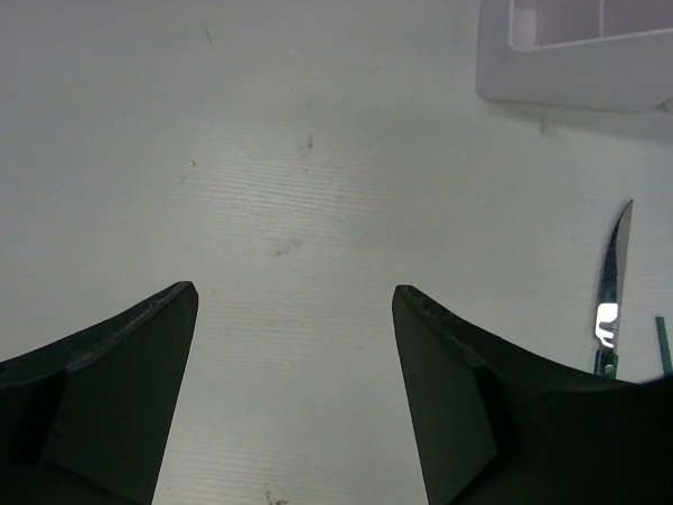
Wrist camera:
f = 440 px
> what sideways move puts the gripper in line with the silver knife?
23.0 centimeters to the right
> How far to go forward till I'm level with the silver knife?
7.8 centimeters
